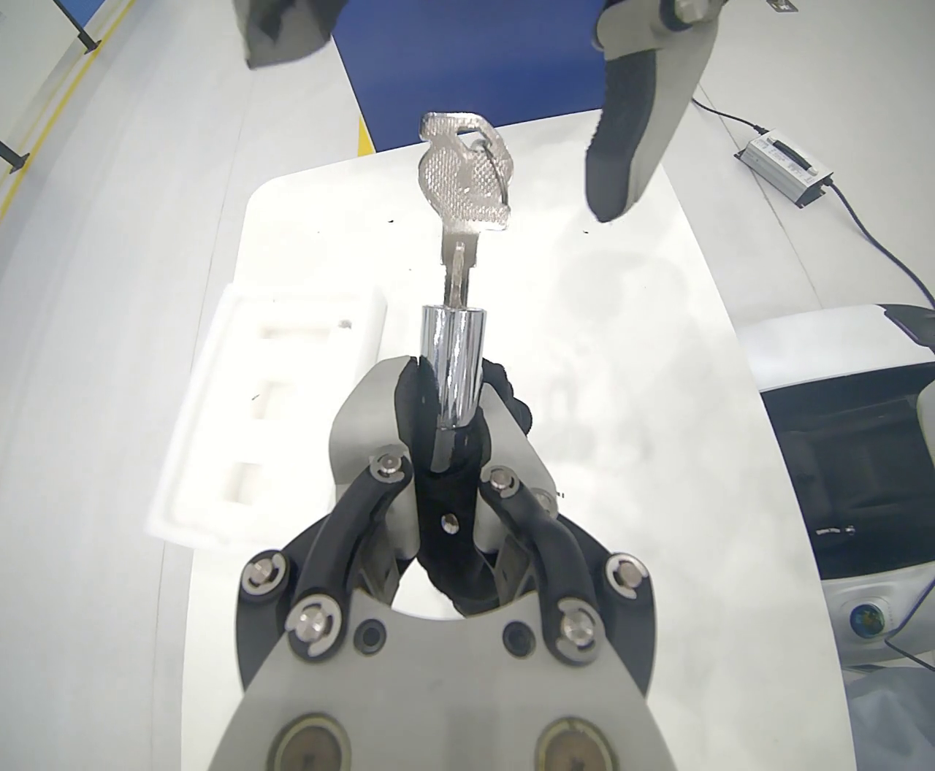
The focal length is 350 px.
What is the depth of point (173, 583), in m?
0.958
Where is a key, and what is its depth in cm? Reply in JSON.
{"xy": [465, 179], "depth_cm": 9.8}
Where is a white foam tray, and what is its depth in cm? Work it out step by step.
Pixel: (199, 437)
Opposite edges: (223, 551), (310, 285)
Size in pixels = sqrt((310 - 223)^2 + (551 - 285)^2) = 280 px
Real size: about 29.6 cm
Depth = focal length * real size / size in pixels = 350 * 29.6 / 280 = 37.0 cm
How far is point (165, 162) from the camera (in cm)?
162.8
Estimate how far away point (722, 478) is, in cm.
31.1
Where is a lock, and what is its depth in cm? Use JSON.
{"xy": [453, 363], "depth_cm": 10.5}
